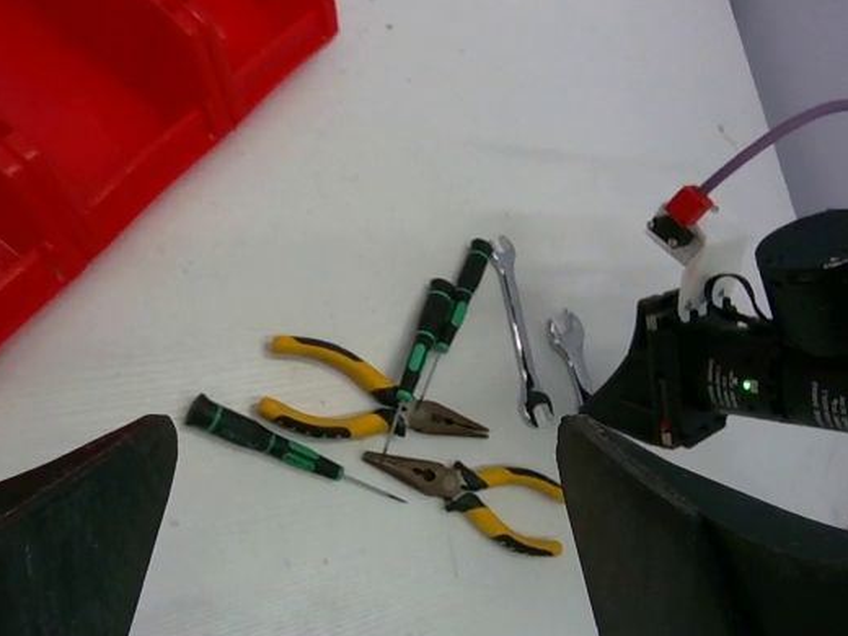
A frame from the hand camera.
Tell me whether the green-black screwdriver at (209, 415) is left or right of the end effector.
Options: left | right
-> left
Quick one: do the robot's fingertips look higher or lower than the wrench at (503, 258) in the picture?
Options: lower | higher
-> lower
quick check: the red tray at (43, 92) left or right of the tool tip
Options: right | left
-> left
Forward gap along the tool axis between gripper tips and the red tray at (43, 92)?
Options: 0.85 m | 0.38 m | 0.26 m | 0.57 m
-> 0.26 m
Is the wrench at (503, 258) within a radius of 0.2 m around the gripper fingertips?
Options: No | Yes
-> No
